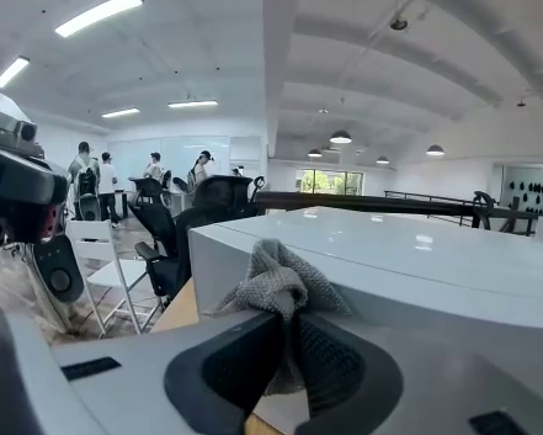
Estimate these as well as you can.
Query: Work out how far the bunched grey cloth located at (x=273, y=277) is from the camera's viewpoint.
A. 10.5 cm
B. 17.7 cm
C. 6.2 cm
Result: A
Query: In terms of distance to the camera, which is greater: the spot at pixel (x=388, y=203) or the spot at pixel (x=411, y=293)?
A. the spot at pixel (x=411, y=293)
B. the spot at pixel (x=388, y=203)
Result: B
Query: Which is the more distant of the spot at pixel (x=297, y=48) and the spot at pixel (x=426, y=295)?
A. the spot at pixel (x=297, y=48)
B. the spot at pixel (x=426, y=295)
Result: A
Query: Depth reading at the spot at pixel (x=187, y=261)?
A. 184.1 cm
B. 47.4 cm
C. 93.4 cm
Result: C
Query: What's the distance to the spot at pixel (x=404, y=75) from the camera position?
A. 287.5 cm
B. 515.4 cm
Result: A
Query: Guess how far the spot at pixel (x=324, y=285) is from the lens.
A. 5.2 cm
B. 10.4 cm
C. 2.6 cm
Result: B
